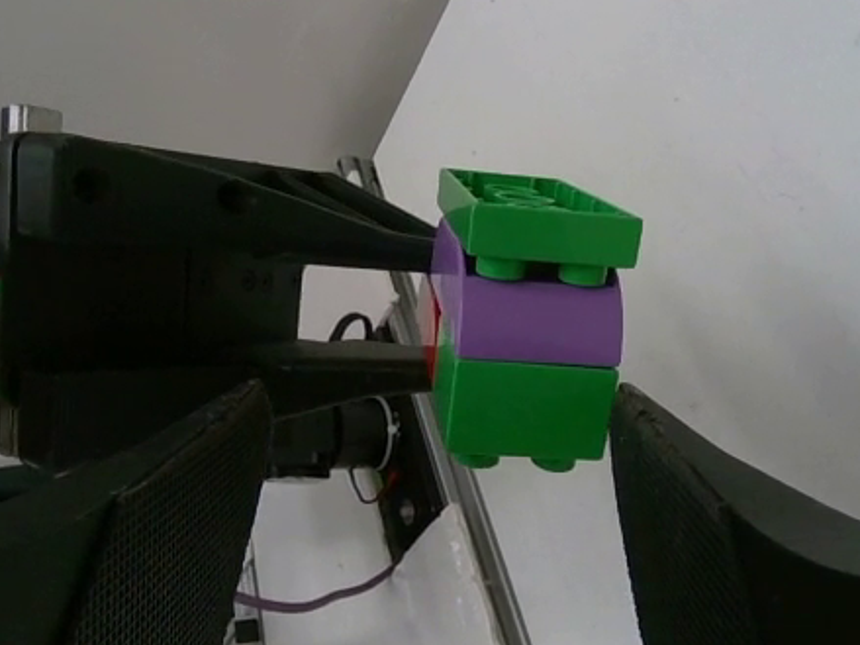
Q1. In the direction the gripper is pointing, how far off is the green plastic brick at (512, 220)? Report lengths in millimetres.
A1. Around 17 millimetres

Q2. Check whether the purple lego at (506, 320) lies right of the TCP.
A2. Yes

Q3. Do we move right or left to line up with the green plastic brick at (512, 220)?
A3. Right

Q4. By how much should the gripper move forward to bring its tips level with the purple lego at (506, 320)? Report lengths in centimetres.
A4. Around 0.7 centimetres

